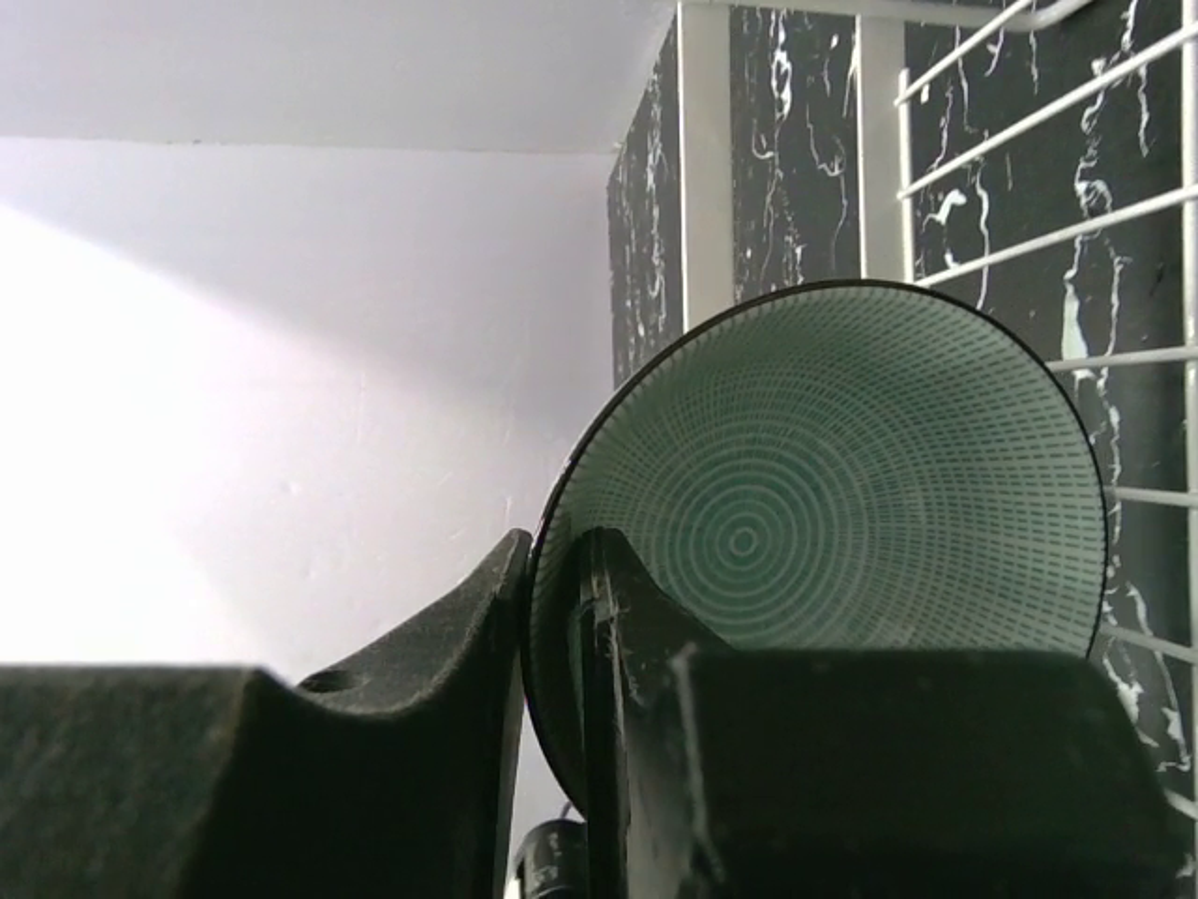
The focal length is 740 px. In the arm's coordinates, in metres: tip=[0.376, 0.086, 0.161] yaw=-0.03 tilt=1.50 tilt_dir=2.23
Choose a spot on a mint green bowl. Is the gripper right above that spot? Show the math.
Mint green bowl: at (824, 508)
Where the gripper would land: (932, 533)
Error right in the picture ~ -0.011 m
Error up in the picture ~ 0.005 m
Picture right, in the arm's axes = (cos(yaw), sin(yaw)) = (cos(-0.03), sin(-0.03)) = (1.000, -0.030)
Picture up, in the arm's axes = (-sin(yaw), cos(yaw)) = (0.030, 1.000)
Move = error right * picture right + error up * picture up = -0.011 * (1.000, -0.030) + 0.005 * (0.030, 1.000) = (-0.011, 0.005) m
New position = tip + move = (0.376, 0.086) + (-0.011, 0.005) = (0.365, 0.091) m
Length of the move = sqrt((-0.011)**2 + 0.005**2) = 0.012 m
Lined up (within 0.02 m)? 0.012 < 0.02, so yes
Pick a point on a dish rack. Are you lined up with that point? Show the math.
Dish rack: at (706, 188)
Where the gripper would land: (932, 533)
Error right in the picture ~ -0.043 m
Error up in the picture ~ 0.089 m
Picture right, in the arm's axes = (cos(yaw), sin(yaw)) = (cos(-0.03), sin(-0.03)) = (1.000, -0.030)
Picture up, in the arm's axes = (-sin(yaw), cos(yaw)) = (0.030, 1.000)
Move = error right * picture right + error up * picture up = -0.043 * (1.000, -0.030) + 0.089 * (0.030, 1.000) = (-0.040, 0.090) m
New position = tip + move = (0.376, 0.086) + (-0.040, 0.090) = (0.336, 0.176) m
Length of the move = sqrt((-0.040)**2 + 0.090**2) = 0.098 m
Lined up (within 0.02 m)? 0.098 >= 0.02, so no
